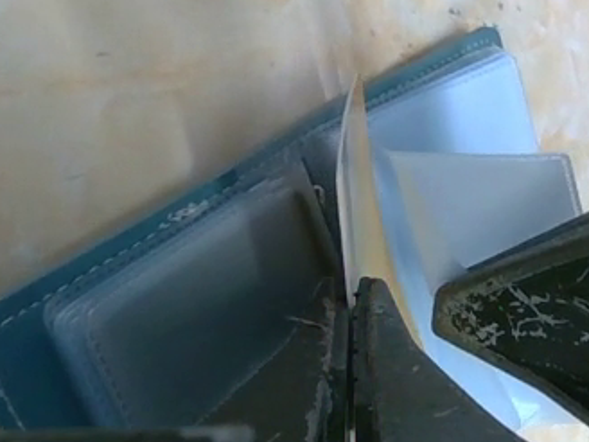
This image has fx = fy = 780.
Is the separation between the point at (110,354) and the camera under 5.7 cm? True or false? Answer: false
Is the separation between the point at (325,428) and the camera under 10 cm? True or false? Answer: true
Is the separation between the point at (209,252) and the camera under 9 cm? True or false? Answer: false
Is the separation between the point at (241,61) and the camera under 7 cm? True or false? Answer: false
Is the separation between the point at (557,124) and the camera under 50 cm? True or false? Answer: true
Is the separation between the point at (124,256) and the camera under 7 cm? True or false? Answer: false
